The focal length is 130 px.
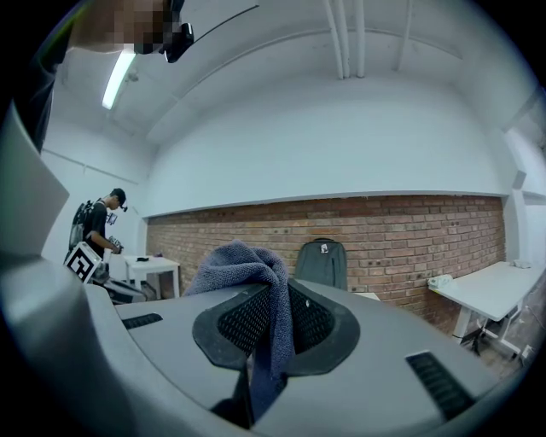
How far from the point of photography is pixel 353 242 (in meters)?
0.812

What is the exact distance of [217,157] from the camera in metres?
1.232

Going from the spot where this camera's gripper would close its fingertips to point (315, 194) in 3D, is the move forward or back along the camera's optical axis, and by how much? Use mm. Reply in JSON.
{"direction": "forward", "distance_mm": 718}

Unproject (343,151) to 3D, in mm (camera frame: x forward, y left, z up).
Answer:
(801, -449, 467)

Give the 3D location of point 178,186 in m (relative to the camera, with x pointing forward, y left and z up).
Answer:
(1.446, 1.348, 0.416)

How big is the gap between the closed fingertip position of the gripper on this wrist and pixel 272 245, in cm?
92.2

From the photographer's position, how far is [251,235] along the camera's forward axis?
1095 millimetres

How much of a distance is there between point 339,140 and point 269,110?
2.678ft

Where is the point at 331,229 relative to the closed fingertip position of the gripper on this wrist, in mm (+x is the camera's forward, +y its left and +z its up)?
(774, -375, -30)

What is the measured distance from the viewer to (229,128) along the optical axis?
50.05 inches

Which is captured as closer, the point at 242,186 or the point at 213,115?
the point at 242,186

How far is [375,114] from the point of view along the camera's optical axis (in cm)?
74.2

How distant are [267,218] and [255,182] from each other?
315 millimetres

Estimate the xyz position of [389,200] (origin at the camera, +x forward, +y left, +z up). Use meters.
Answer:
(0.762, -0.790, 0.126)

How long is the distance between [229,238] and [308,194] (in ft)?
2.724

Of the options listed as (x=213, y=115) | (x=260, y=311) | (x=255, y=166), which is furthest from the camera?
(x=213, y=115)

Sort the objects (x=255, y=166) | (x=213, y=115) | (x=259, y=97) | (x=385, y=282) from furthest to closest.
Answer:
1. (x=213, y=115)
2. (x=259, y=97)
3. (x=255, y=166)
4. (x=385, y=282)

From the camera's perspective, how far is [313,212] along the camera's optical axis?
3.102 ft

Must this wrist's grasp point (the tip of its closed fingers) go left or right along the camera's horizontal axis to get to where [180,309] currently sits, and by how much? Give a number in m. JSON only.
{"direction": "left", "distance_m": 0.041}

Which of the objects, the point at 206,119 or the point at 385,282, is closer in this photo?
the point at 385,282

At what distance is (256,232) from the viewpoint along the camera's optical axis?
1082 mm

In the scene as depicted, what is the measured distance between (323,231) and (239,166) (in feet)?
2.964

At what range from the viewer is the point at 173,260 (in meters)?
1.466

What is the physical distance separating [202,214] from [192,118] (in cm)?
193.8

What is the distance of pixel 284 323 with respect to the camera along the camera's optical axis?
0.083 meters

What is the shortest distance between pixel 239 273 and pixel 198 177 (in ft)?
5.212
